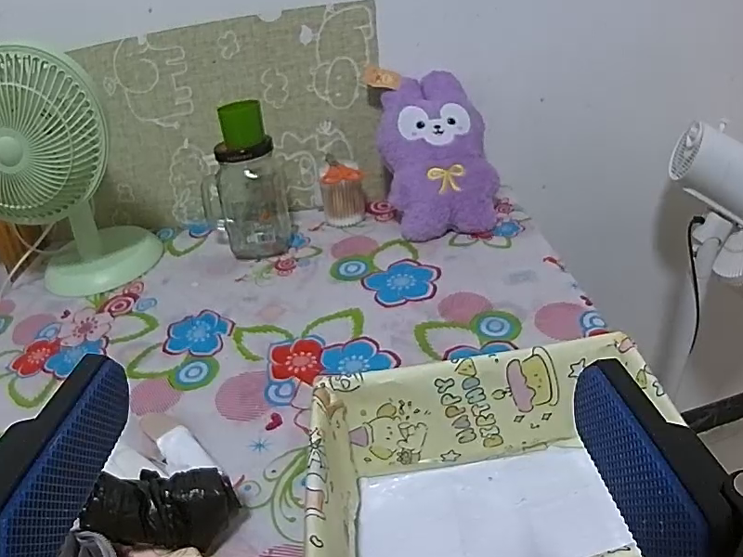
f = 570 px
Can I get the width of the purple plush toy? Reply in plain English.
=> Close to 11.9 centimeters.
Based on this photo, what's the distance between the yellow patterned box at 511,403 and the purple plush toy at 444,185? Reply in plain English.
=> Approximately 36.9 centimeters.
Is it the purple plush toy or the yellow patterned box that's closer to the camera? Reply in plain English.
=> Should be the yellow patterned box.
